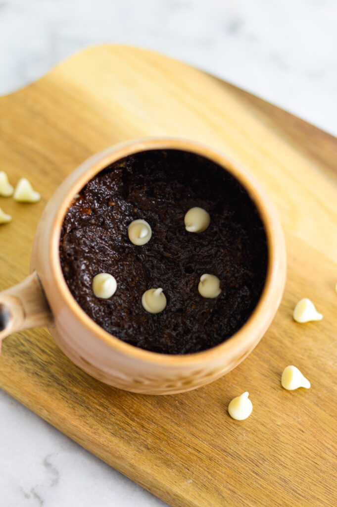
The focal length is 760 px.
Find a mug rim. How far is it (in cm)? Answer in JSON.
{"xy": [255, 195], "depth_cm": 28.4}
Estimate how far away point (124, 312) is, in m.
0.29
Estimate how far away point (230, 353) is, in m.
0.27
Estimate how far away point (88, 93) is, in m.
0.36
